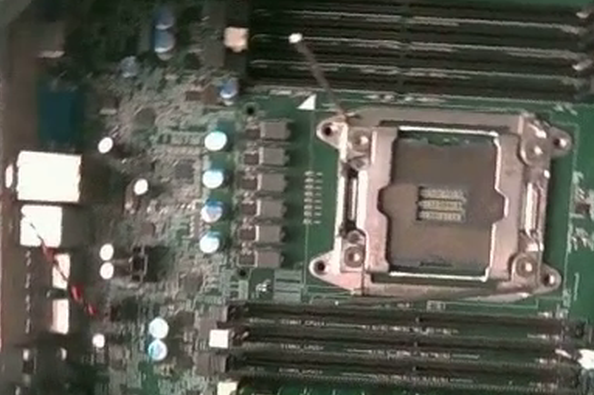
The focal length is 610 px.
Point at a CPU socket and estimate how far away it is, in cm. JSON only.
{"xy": [444, 189], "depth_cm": 24.9}
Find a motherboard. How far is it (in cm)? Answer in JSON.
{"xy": [407, 236], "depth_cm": 25.0}
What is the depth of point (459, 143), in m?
0.249
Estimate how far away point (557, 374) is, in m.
0.252
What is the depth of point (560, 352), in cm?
25.0
